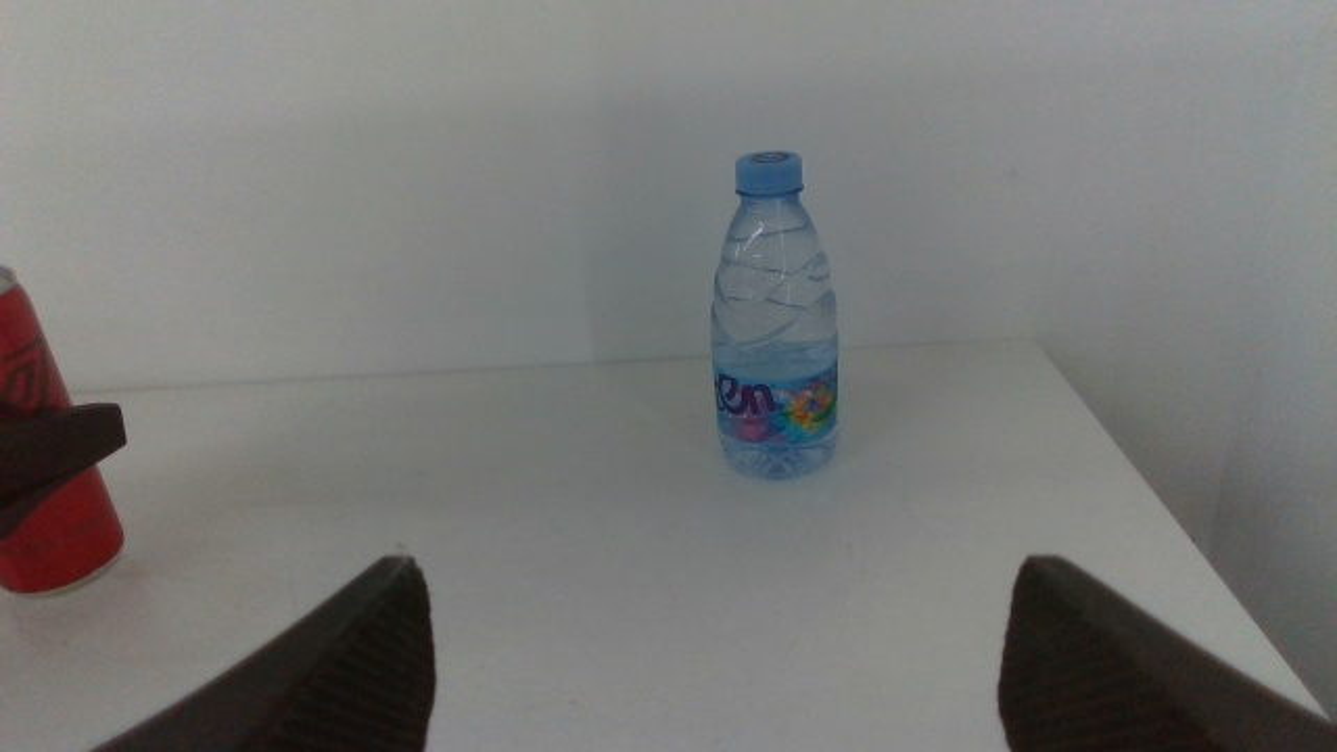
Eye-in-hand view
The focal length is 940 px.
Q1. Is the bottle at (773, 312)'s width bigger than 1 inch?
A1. Yes

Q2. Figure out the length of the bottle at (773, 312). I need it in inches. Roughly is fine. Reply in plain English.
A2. The length of the bottle at (773, 312) is about 7 inches.

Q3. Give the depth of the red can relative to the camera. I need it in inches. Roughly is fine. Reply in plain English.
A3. From the viewpoint of this photo, the red can is 18 inches away.

